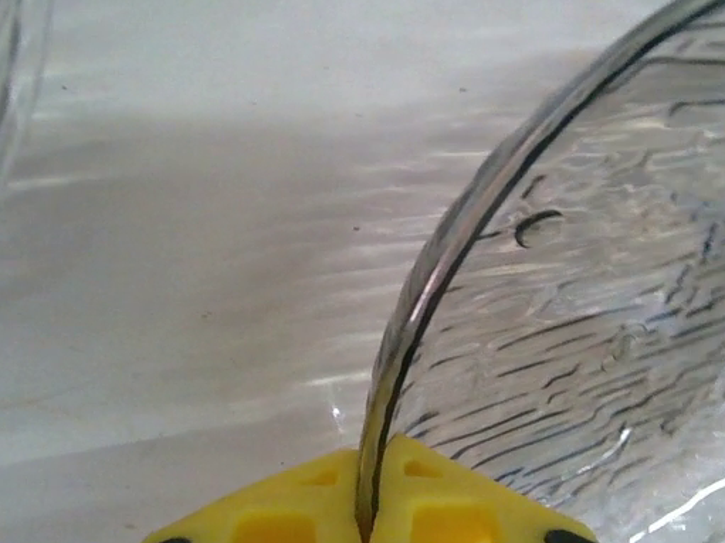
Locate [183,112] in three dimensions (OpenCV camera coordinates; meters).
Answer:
(-0.023, -0.020, 0.071)

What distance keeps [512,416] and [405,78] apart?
0.238 ft

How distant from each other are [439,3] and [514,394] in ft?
0.244

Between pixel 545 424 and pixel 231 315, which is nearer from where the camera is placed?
pixel 231 315

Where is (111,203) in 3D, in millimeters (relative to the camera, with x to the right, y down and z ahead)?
(-33, -9, 74)

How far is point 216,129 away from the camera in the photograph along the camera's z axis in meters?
0.073

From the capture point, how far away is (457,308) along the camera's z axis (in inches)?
3.88

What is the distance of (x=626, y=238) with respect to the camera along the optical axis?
0.328 ft

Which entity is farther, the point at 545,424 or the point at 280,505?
the point at 545,424

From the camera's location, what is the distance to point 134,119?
70 millimetres

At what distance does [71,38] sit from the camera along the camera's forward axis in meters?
0.064

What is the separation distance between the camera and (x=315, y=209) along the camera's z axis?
0.272ft

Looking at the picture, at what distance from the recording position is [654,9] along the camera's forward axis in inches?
3.37

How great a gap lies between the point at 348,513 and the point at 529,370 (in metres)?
0.055

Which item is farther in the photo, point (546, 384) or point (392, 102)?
point (546, 384)

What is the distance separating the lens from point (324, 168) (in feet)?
0.263

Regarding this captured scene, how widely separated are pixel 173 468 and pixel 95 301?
0.037m

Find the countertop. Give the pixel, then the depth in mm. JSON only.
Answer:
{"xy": [258, 213], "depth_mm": 81}
